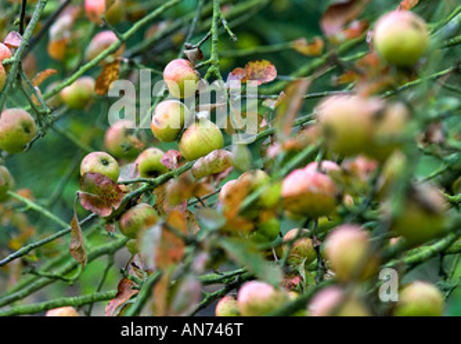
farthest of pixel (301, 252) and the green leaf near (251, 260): pixel (301, 252)
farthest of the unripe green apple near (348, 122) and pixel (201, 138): pixel (201, 138)
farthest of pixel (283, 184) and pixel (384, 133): pixel (283, 184)
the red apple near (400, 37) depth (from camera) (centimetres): 89.1
